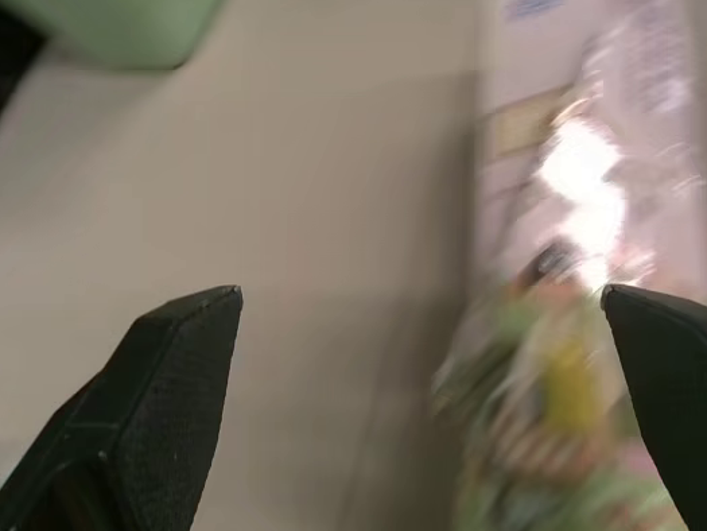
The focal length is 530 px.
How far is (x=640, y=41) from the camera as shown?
15.0cm

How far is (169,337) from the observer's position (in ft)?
0.24

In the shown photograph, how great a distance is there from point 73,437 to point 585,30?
16.6cm

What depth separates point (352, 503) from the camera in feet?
0.53

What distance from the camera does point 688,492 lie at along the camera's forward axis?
73 millimetres

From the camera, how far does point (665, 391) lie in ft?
0.26

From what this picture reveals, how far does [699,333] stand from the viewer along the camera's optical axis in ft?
0.23

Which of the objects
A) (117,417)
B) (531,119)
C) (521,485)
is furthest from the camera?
(531,119)

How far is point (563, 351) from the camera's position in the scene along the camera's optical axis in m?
0.11

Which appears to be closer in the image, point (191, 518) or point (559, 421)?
point (191, 518)

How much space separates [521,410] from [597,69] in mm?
100

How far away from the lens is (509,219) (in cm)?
13.6

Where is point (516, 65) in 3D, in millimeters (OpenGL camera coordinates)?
(49, 60, -158)

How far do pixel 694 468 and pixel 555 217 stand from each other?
0.07m

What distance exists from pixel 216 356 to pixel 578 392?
0.07m

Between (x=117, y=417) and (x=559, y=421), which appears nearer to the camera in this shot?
(x=117, y=417)

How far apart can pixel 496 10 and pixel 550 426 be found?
135 millimetres

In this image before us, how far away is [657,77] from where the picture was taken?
0.14 meters

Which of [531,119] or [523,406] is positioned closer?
[523,406]

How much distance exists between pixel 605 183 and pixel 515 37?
0.206 ft

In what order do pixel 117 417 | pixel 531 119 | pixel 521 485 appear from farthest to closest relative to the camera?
pixel 531 119, pixel 521 485, pixel 117 417

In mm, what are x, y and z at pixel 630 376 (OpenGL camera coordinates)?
(48, -19, -90)

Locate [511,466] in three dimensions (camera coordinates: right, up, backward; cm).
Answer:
(3.3, -4.2, -10.8)
